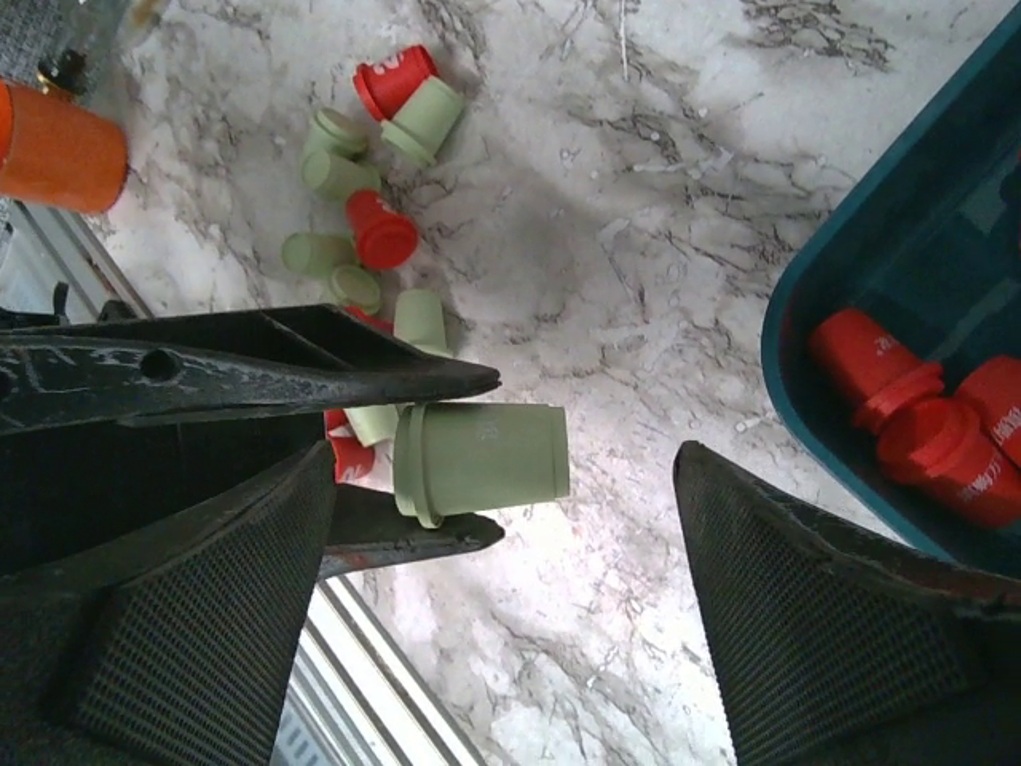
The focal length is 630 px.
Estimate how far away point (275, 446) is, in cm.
19.8
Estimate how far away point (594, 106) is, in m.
0.318
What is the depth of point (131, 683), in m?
0.070
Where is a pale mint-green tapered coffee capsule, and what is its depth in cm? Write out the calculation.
Position in the image: (466, 458)
Endpoints: (394, 465), (568, 465)
Span in the image = 568 - 394 = 174 px
Actual span ~ 4.3 cm
Depth = focal length * actual span / span in the image = 630 * 4.3 / 174 = 15.6 cm
